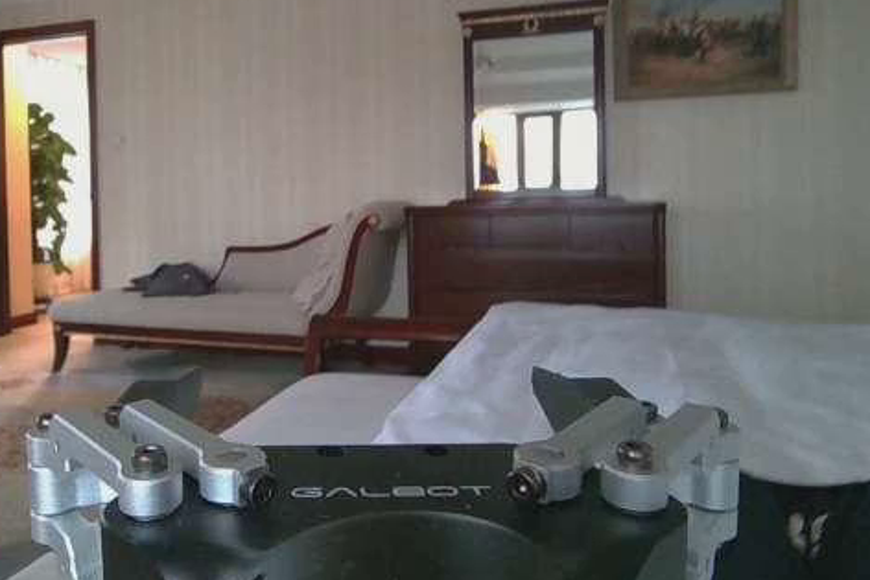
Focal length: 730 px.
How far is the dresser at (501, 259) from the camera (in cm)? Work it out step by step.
Real size ≈ 113.2 cm
Opposite edges: (410, 262), (664, 254)
Size in pixels = √((664 − 410)² + (262 − 254)²) = 254 px
Depth = focal length × real size / size in pixels = 730 × 113.2 / 254 = 325.3 cm
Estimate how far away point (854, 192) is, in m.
3.312
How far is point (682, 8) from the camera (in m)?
3.513
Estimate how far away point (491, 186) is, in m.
3.815
